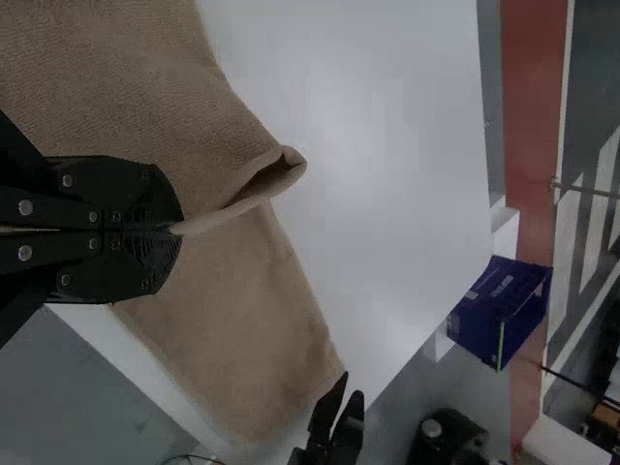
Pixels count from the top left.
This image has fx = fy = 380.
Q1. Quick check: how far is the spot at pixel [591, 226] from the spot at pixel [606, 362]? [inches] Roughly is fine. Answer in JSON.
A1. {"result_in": 178}

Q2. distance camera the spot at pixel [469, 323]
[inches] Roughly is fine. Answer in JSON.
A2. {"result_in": 82}

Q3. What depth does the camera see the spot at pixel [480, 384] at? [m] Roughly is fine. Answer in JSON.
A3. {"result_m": 3.48}

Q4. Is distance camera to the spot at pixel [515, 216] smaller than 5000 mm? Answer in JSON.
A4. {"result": true}

